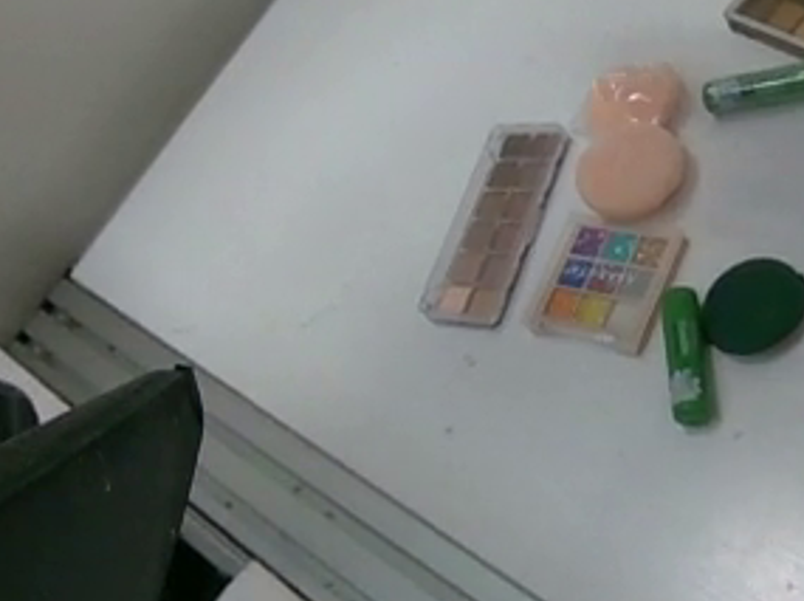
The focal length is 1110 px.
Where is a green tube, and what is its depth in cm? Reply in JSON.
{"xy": [684, 342], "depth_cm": 52.8}
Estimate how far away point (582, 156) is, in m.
0.617
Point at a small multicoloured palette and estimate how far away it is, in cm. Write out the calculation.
Pixel: (610, 277)
Edges: (587, 336), (627, 230)
Apparent size = sqrt((627 - 587)**2 + (336 - 230)**2) = 113 px
Physical size ~ 6.2 cm
Depth = focal length * physical size / apparent size = 1110 * 6.2 / 113 = 60.9 cm
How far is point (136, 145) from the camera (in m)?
0.903
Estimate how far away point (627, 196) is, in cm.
59.3
